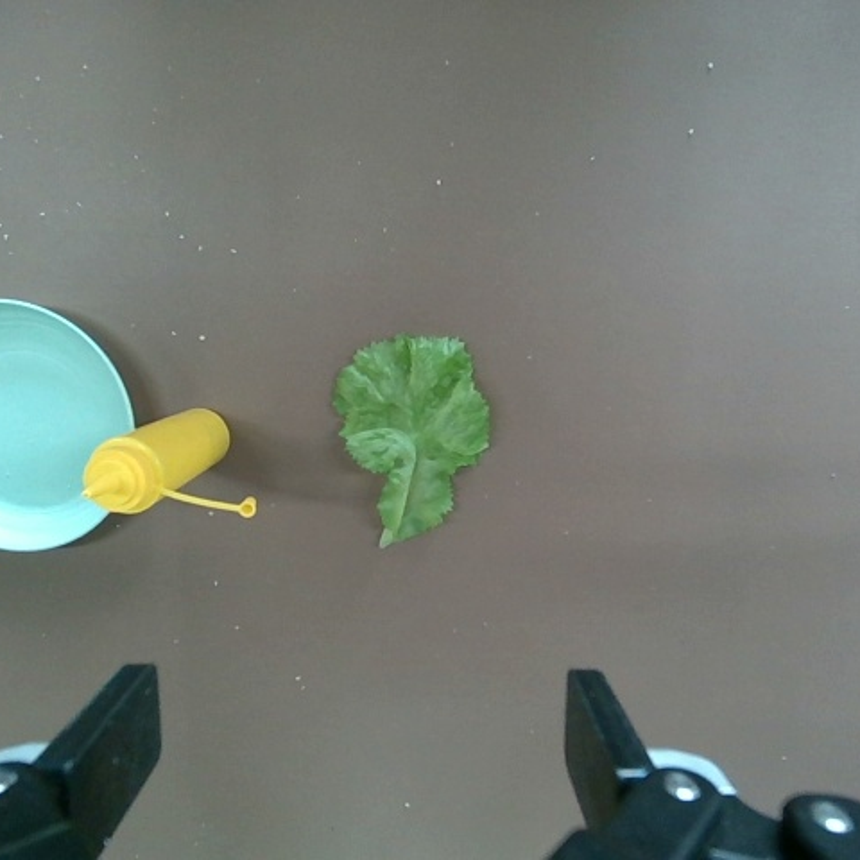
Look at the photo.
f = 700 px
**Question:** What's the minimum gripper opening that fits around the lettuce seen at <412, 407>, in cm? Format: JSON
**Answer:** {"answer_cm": 10.9}

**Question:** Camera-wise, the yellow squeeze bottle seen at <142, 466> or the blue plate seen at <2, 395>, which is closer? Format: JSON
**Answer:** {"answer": "yellow squeeze bottle"}

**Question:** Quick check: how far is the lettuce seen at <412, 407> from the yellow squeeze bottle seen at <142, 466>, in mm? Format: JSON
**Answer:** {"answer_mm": 208}

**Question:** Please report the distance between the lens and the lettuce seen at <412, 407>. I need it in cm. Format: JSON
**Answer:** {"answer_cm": 53.6}

